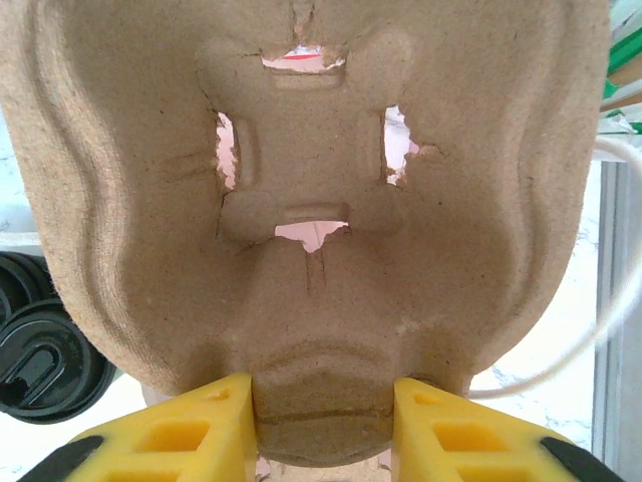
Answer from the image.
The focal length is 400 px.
Range to the point at (163, 189)?
around 0.084 m

closest to cam between the point at (557, 421) and the point at (395, 242)?
the point at (395, 242)

closest to cam between the point at (606, 355) and the point at (445, 308)?
the point at (445, 308)

What depth does the camera see the point at (545, 406) at?
around 0.420 m

How far away from the viewer does the point at (35, 459) sit?
around 0.378 m

Estimate the real-world distance between the point at (395, 242) and the point at (606, 355).
around 0.462 m

